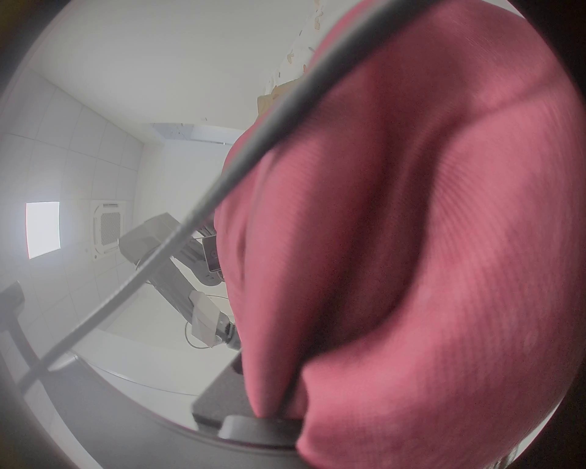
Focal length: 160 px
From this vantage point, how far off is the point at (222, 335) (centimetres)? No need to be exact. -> Around 37cm.
